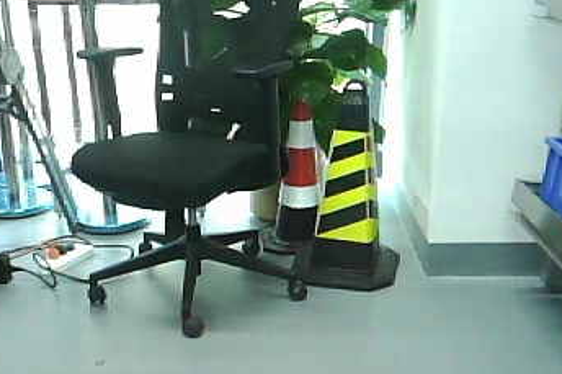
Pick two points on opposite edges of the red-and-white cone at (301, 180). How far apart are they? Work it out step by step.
Real size ≈ 43.2 cm
Edge pixels: (293, 242), (311, 114)
Size in pixels = √((311 - 293)² + (242 - 114)²) = 129 px
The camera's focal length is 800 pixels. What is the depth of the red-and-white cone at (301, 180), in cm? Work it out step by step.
Distance = focal length · real size / size in pixels = 800 · 43.2 / 129 = 267.9 cm
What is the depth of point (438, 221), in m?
2.44
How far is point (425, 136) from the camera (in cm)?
249.5
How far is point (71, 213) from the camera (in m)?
2.85
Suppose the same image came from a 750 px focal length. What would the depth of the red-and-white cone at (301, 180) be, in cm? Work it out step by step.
Distance = focal length · real size / size in pixels = 750 · 43.2 / 129 = 251.2 cm
